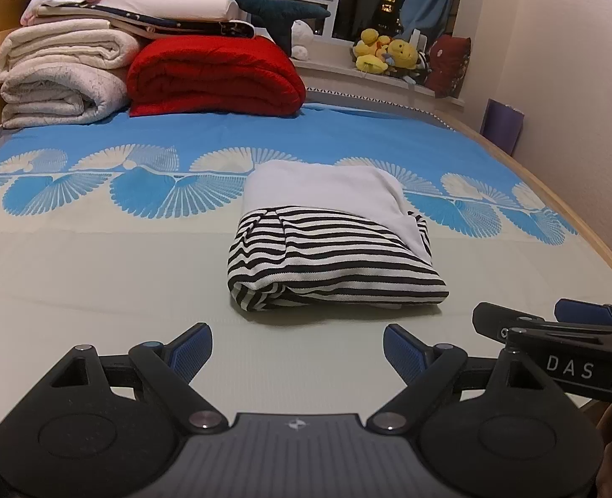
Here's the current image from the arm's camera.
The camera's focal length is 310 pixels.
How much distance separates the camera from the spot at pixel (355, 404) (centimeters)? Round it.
About 28 cm.
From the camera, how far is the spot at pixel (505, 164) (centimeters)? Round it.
About 104 cm.
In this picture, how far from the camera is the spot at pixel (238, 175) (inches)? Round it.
About 25 in.
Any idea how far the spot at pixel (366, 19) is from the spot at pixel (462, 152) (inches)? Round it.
About 62 in.
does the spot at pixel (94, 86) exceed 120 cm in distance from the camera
Nope.
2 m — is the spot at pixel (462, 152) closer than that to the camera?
Yep.
